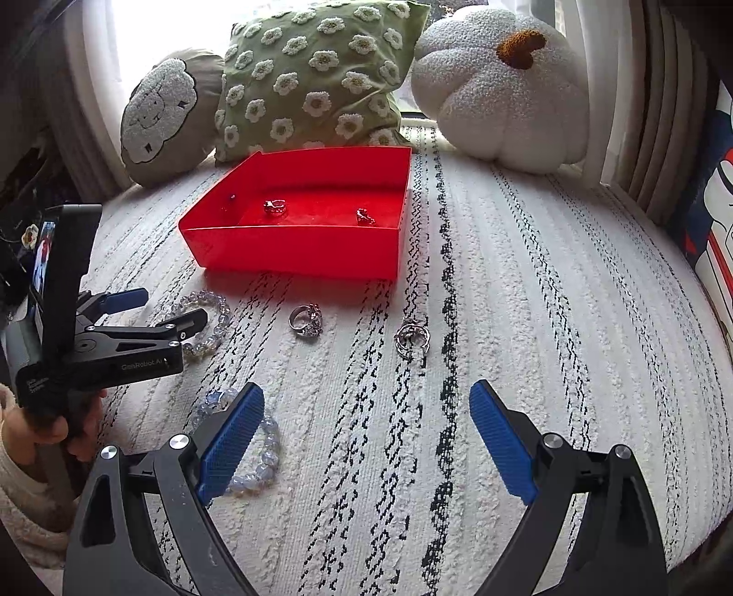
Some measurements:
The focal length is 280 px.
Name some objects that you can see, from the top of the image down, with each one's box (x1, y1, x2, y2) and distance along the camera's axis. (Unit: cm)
1. red box: [179, 147, 411, 280]; 29.9 cm
2. silver ring: [263, 199, 286, 215]; 30.2 cm
3. silver ring: [356, 208, 376, 226]; 26.8 cm
4. silver ring: [289, 304, 323, 338]; 20.6 cm
5. silver ring: [394, 319, 430, 361]; 19.3 cm
6. beaded bracelet: [191, 388, 281, 496]; 13.2 cm

